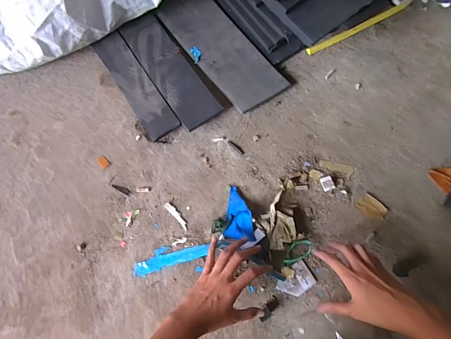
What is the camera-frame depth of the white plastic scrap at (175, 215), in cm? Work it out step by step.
Edges: (165, 203), (187, 229)
Actual span across the view ≈ 6.2 cm
Span in pixels = sqrt((187 - 165)^2 + (229 - 203)^2) = 34 px
Focal length ≈ 280 px
Distance from the camera = focal length * actual span / span in pixels = 280 * 6.2 / 34 = 51.1 cm
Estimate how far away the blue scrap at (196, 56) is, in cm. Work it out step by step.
Edges: (191, 47), (198, 61)
Actual span across the view ≈ 3.4 cm
Span in pixels = sqrt((198 - 191)^2 + (61 - 47)^2) = 16 px
Distance from the camera = focal length * actual span / span in pixels = 280 * 3.4 / 16 = 59.5 cm
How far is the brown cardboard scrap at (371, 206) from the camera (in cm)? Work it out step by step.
Edges: (359, 198), (384, 216)
Actual span across the view ≈ 5.6 cm
Span in pixels = sqrt((384 - 359)^2 + (216 - 198)^2) = 31 px
Distance from the camera = focal length * actual span / span in pixels = 280 * 5.6 / 31 = 50.6 cm
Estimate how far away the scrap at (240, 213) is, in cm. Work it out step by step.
Edges: (235, 186), (225, 238)
Actual span across the view ≈ 9.3 cm
Span in pixels = sqrt((235 - 225)^2 + (238 - 186)^2) = 53 px
Distance from the camera = focal length * actual span / span in pixels = 280 * 9.3 / 53 = 49.1 cm
